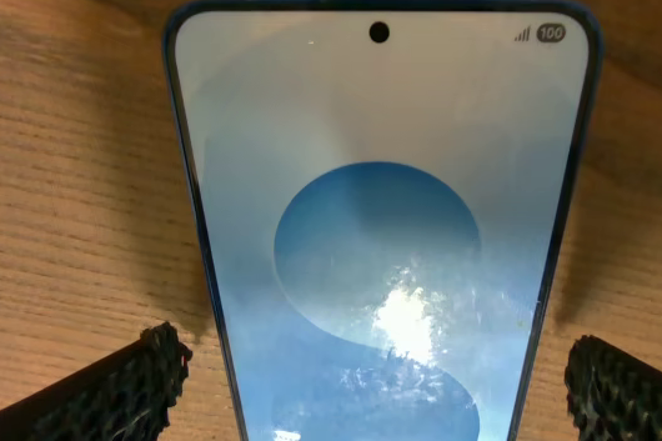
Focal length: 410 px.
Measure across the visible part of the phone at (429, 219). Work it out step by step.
True size ≈ 7.7 cm
Edges: (196, 219), (565, 219)
Size in pixels = 565 - 196 = 369 px
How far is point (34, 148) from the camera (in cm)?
8.5
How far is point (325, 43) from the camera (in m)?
0.070
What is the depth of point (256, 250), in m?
0.087
